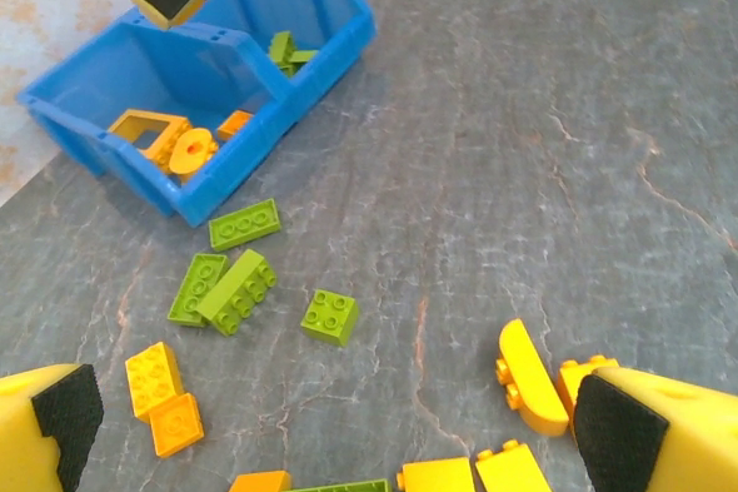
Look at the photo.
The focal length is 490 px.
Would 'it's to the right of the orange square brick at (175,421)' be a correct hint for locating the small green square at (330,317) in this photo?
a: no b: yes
b
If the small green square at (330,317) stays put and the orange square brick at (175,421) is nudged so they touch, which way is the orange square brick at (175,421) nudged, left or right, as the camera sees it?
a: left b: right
b
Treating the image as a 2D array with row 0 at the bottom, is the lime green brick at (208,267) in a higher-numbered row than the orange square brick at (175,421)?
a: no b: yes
b
